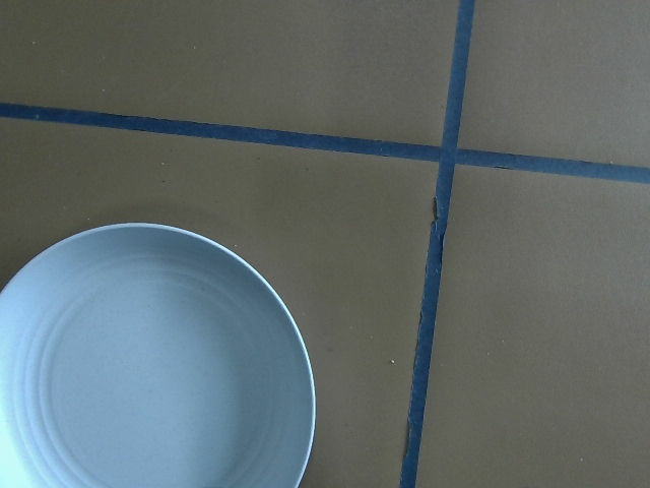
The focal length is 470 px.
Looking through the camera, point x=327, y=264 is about 12.5 in away.
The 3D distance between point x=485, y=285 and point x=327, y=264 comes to 4.2 in.
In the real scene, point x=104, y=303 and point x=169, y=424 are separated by 3.6 in, point to point.
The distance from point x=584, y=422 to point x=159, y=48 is 15.1 in.
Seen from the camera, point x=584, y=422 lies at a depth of 12.2 in.
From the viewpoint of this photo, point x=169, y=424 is 12.4 in away.
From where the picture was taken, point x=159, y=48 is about 12.8 in away.
